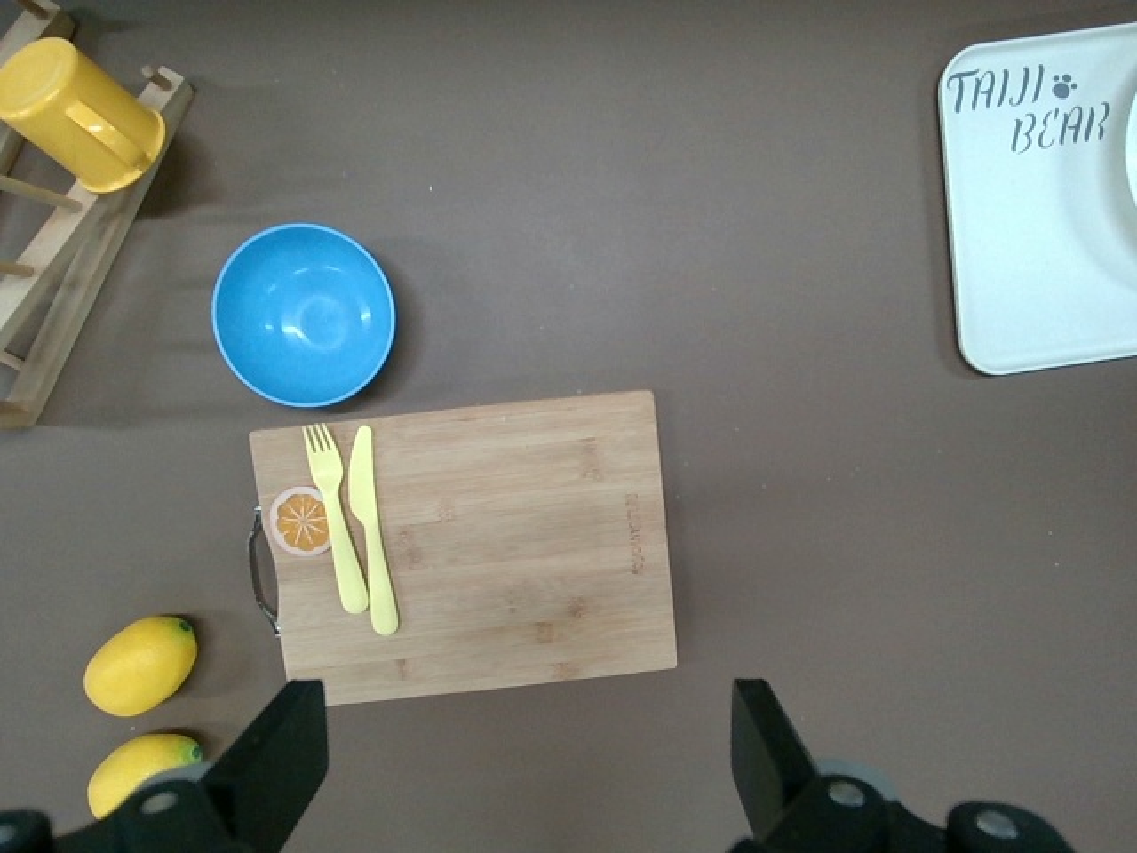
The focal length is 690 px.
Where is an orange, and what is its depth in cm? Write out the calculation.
Position in the image: (297, 519)
Endpoints: (291, 489), (302, 554)
Apparent size = √((302 - 291)² + (554 - 489)²) = 66 px
True size ≈ 5.4 cm
Distance = focal length × true size / apparent size = 690 × 5.4 / 66 = 56.5 cm
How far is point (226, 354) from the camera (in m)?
0.505
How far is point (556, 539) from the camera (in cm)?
56.6
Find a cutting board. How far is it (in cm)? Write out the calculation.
Position in the image: (523, 507)
Endpoints: (275, 569), (666, 529)
Apparent size = √((666 - 275)² + (569 - 529)²) = 393 px
True size ≈ 32.2 cm
Distance = focal length × true size / apparent size = 690 × 32.2 / 393 = 56.5 cm
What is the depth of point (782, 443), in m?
0.580
